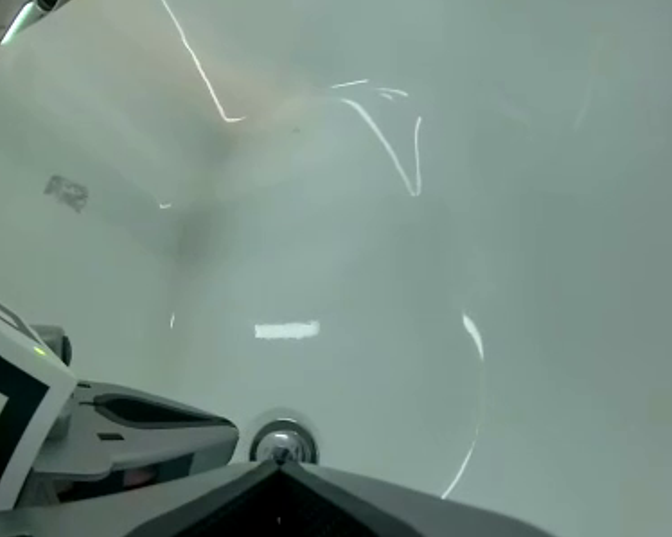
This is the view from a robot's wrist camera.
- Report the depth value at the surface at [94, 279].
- Close to 10.1 in.
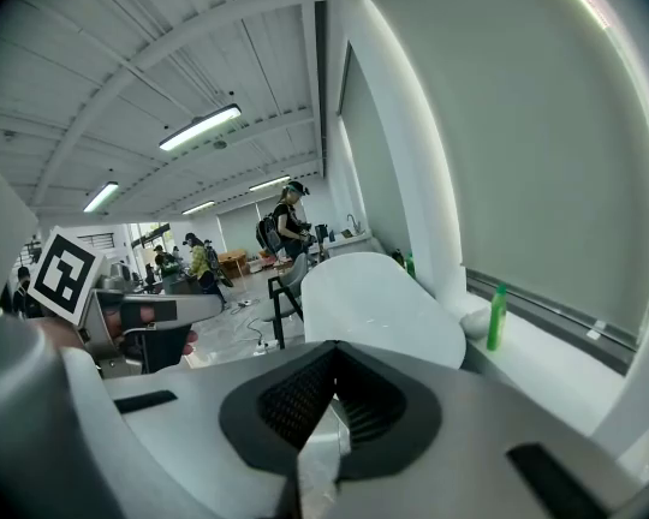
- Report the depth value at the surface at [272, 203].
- Close to 170.8 in.
